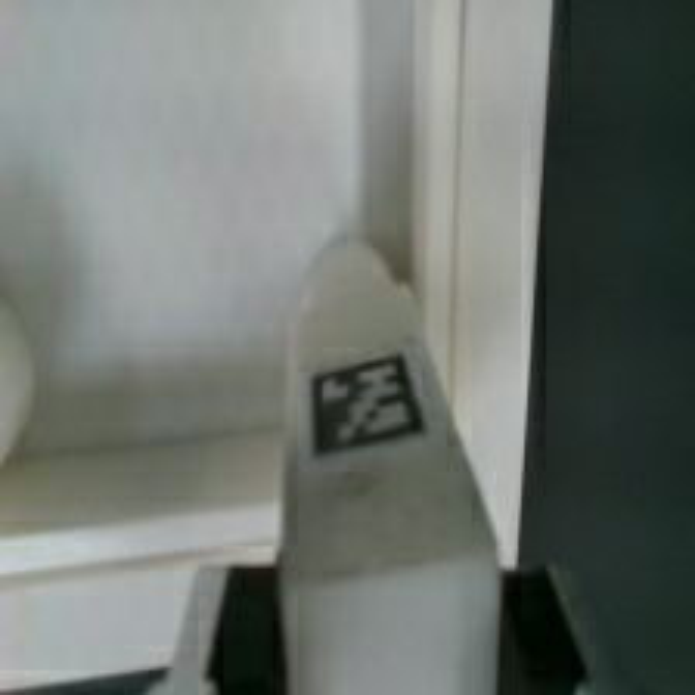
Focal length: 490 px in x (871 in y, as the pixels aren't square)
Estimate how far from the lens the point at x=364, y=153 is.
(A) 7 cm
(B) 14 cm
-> (B) 14 cm
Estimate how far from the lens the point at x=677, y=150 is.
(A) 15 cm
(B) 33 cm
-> (A) 15 cm
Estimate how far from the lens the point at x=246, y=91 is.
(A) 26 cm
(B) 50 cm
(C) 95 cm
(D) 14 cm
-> (D) 14 cm
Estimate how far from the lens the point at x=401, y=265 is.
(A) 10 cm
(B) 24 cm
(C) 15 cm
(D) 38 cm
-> (C) 15 cm
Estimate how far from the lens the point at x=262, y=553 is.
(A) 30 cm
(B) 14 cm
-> (B) 14 cm
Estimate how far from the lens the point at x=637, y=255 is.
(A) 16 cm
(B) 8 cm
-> (A) 16 cm
